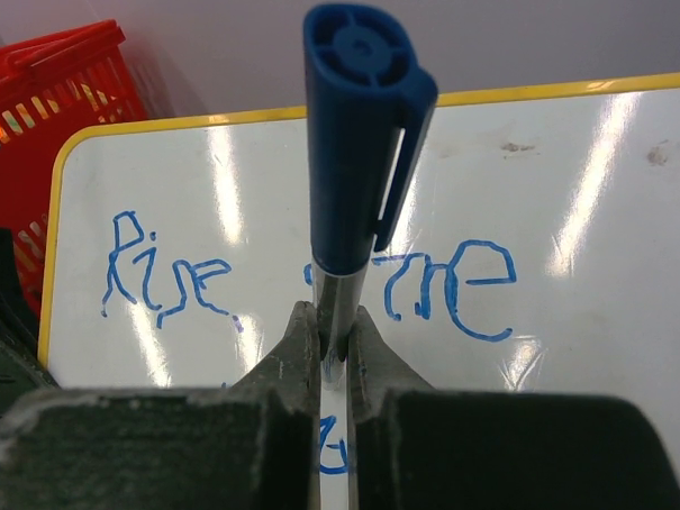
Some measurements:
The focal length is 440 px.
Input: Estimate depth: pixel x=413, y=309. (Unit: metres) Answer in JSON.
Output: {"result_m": 0.189}
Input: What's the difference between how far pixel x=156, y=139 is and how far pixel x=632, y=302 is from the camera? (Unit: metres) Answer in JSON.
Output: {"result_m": 0.072}
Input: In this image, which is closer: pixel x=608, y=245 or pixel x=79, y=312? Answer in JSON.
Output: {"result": "pixel x=608, y=245"}
